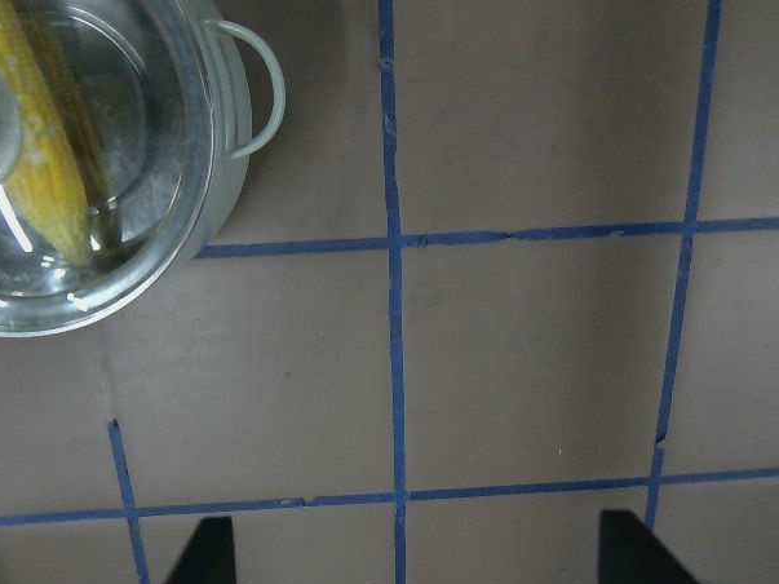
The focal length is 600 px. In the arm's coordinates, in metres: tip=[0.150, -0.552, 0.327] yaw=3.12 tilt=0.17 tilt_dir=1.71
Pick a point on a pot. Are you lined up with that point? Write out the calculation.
Pot: pixel (146, 83)
Spot straight below the gripper: (372, 277)
Offset right in the picture ≈ -0.146 m
Offset up in the picture ≈ 0.144 m
Picture right, in the arm's axes = (cos(yaw), sin(yaw)) = (cos(3.12), sin(3.12)) = (-1.000, 0.022)
Picture up, in the arm's axes = (-sin(yaw), cos(yaw)) = (-0.022, -1.000)
Move = offset right × picture right + offset up × picture up = -0.146 × (-1.000, 0.022) + 0.144 × (-0.022, -1.000) = (0.143, -0.147) m
Goal = tip + move = (0.150, -0.552) + (0.143, -0.147) = (0.293, -0.699) m
Length of the move = √(0.143² + (-0.147)²) = 0.205 m
Lined up (within 0.02 m)? 0.205 ≥ 0.02, so no
